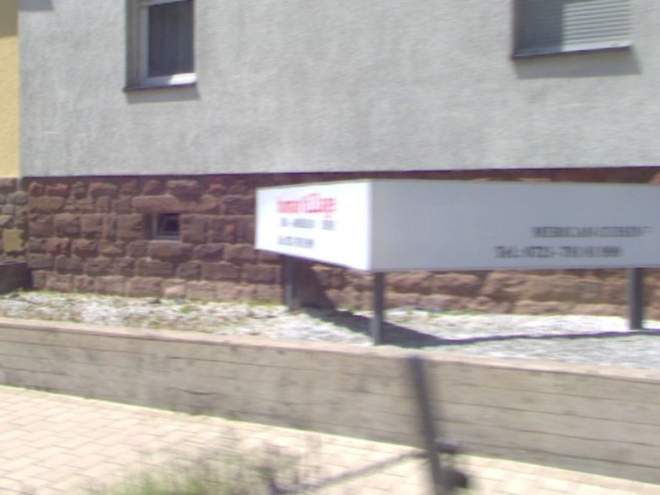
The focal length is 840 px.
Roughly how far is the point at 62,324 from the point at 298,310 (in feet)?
7.43

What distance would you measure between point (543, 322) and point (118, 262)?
480cm

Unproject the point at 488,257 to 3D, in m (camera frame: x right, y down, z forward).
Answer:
(1.09, 0.06, 6.09)

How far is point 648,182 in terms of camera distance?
23.6 ft

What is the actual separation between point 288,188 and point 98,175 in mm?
2515

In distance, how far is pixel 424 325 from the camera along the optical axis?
23.3 feet

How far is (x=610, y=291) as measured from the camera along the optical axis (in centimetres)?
735

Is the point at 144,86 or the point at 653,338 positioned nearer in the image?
the point at 653,338

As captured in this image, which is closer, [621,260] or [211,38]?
[621,260]

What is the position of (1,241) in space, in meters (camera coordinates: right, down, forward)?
(-4.19, -0.06, 10.30)

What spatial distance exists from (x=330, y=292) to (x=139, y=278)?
2.36m

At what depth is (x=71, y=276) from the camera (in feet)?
32.2

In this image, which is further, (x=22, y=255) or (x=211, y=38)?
(x=22, y=255)

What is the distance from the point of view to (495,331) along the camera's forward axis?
6628mm

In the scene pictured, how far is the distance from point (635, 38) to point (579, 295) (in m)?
2.10

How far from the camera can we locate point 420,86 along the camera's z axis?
7921 mm

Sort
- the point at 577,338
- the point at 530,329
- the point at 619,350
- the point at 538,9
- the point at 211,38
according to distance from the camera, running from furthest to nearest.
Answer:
1. the point at 211,38
2. the point at 538,9
3. the point at 530,329
4. the point at 577,338
5. the point at 619,350

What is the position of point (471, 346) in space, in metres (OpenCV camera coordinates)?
(0.94, 0.64, 5.89)

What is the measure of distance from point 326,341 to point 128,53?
15.5ft

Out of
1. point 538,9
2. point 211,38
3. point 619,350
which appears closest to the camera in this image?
point 619,350

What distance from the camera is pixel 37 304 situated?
29.0 ft

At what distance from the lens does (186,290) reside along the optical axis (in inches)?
360

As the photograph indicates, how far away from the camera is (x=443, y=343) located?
6055 millimetres
